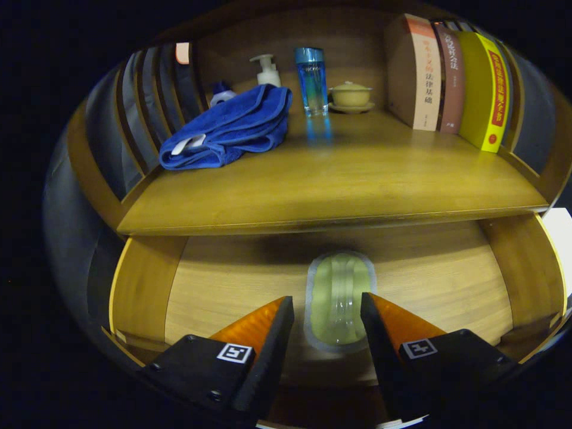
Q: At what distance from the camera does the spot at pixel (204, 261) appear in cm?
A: about 28.7 cm
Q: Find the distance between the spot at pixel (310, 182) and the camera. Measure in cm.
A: about 16.3 cm
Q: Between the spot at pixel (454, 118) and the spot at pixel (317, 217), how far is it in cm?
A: about 29.7 cm
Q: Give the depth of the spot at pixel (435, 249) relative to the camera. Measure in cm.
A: about 20.3 cm
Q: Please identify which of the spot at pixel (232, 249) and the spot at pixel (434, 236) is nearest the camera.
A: the spot at pixel (434, 236)
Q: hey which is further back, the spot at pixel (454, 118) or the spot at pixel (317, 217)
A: the spot at pixel (454, 118)
